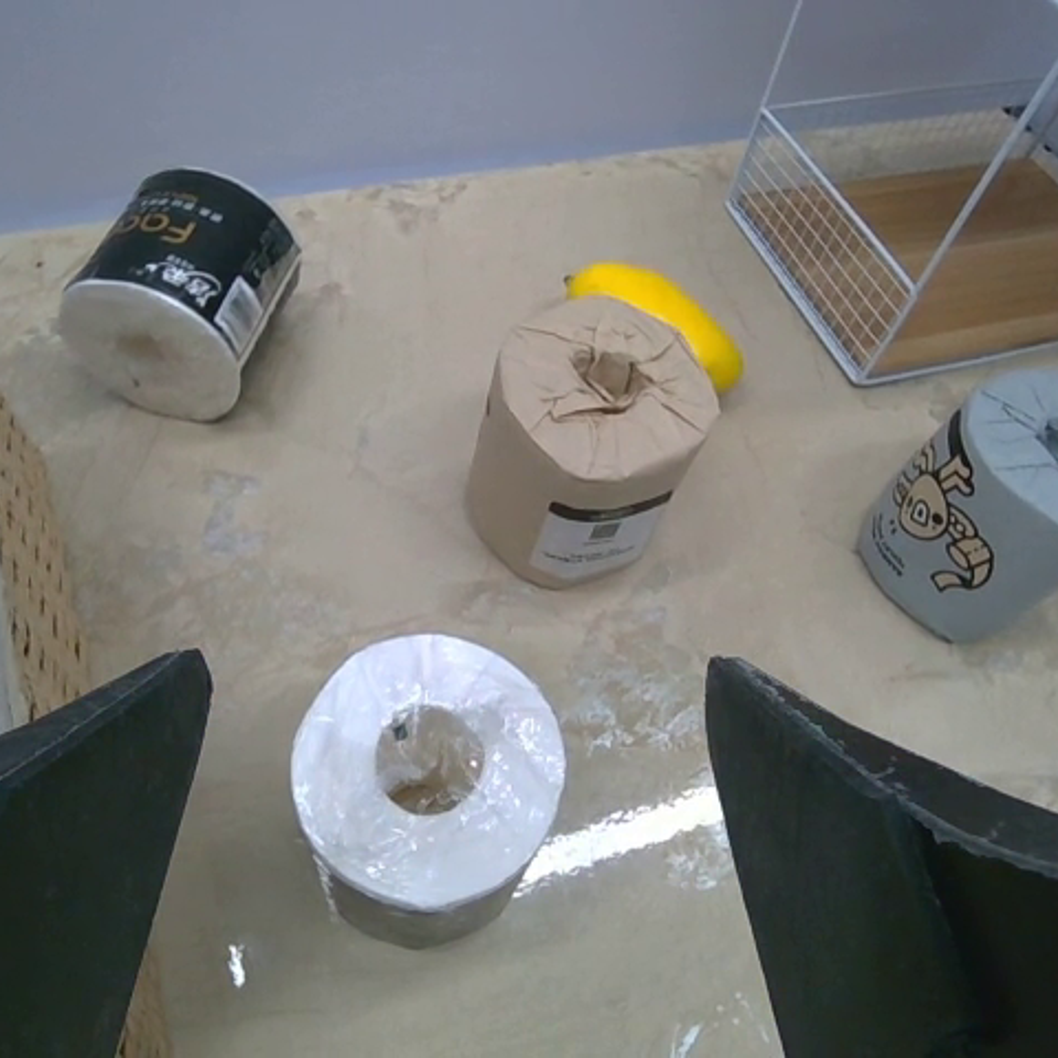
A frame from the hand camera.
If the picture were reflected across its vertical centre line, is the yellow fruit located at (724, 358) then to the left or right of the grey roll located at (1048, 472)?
Right

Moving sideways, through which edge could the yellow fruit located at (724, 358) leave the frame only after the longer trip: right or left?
Left

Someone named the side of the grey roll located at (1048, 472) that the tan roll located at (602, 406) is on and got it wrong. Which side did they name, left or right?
Right

